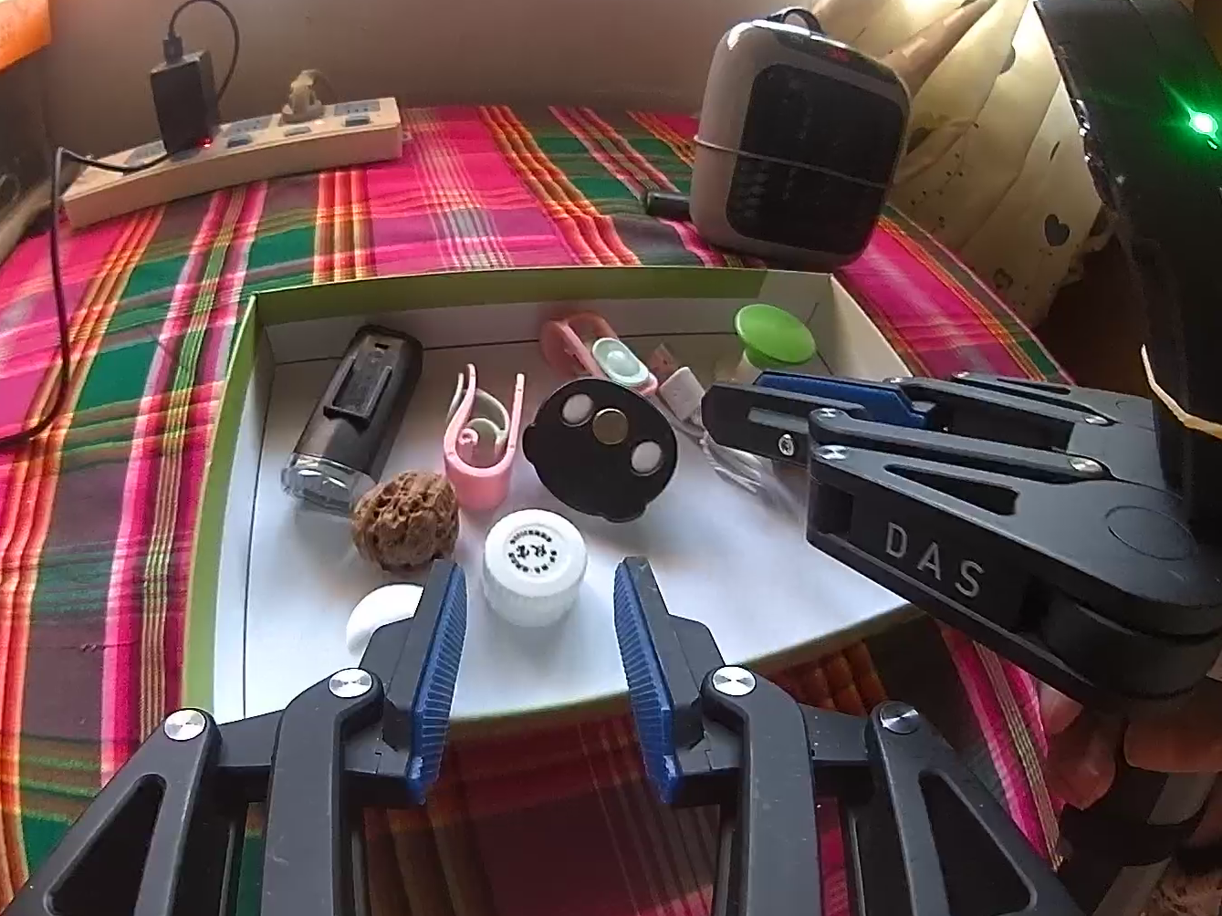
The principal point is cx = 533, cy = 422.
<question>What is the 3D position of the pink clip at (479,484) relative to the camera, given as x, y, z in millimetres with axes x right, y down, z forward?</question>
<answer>-16, 15, 160</answer>
